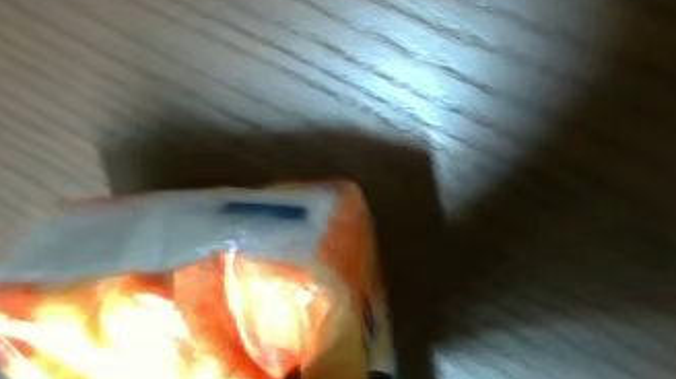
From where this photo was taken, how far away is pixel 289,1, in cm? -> 8.3cm
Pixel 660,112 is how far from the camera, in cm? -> 7.2cm
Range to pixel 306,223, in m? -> 0.084m
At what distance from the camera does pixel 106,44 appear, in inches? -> 3.9in
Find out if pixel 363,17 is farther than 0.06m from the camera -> yes
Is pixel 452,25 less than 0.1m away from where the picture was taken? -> yes
